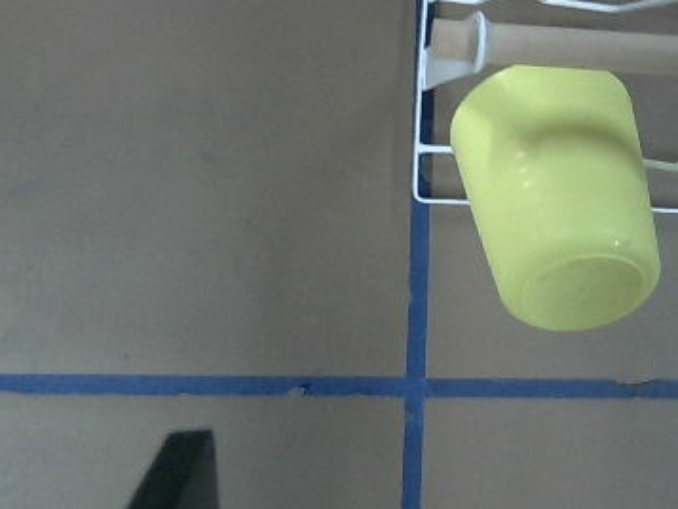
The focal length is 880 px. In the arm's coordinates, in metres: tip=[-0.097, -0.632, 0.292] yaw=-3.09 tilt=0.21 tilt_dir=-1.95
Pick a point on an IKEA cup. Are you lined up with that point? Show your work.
IKEA cup: at (547, 149)
Going straight down, the gripper lands at: (390, 287)
Gap right in the picture ≈ 0.050 m
Gap up in the picture ≈ 0.062 m
Picture right, in the arm's axes = (cos(yaw), sin(yaw)) = (cos(-3.09), sin(-3.09)) = (-0.999, -0.052)
Picture up, in the arm's axes = (-sin(yaw), cos(yaw)) = (0.052, -0.999)
Move = gap right × picture right + gap up × picture up = 0.050 × (-0.999, -0.052) + 0.062 × (0.052, -0.999) = (-0.047, -0.065) m
Target = tip + move = (-0.097, -0.632) + (-0.047, -0.065) = (-0.144, -0.697) m
Length of the move = √((-0.047)² + (-0.065)²) = 0.080 m
Lined up (within 0.02 m)? 0.080 ≥ 0.02, so no
